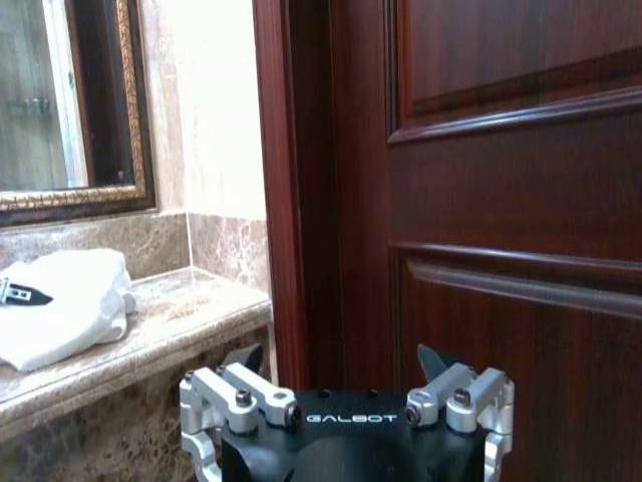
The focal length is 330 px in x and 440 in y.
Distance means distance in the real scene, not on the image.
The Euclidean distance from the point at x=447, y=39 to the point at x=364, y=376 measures 435 mm.
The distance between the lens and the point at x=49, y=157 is 672 mm.
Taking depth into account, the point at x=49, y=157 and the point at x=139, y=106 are 194 mm apart.
